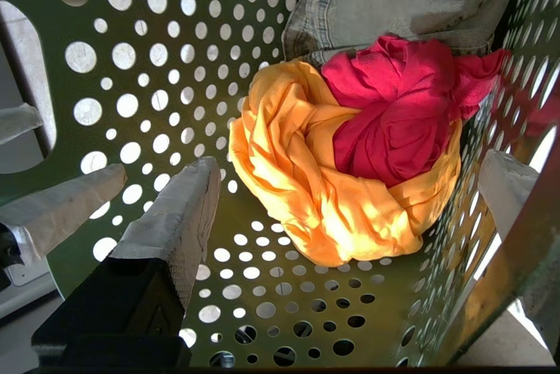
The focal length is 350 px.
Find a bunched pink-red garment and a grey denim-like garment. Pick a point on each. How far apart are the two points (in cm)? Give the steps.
Bunched pink-red garment: at (401, 113), depth ~ 29.0 cm
Grey denim-like garment: at (363, 10), depth ~ 33.9 cm
Gap across the image ~ 11.3 cm
Depth gap = 33.9 - 29.0 = 4.9 cm
Total distance = sqrt(gap across the image**2 + depth gap**2) = sqrt(11.3**2 + 4.9**2) = 12.3 cm
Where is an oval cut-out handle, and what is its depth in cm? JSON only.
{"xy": [16, 91], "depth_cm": 76.7}
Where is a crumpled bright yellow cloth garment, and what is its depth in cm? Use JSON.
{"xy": [309, 200], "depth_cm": 33.3}
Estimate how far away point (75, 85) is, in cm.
24.0
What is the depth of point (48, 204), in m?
0.203
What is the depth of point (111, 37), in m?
0.251
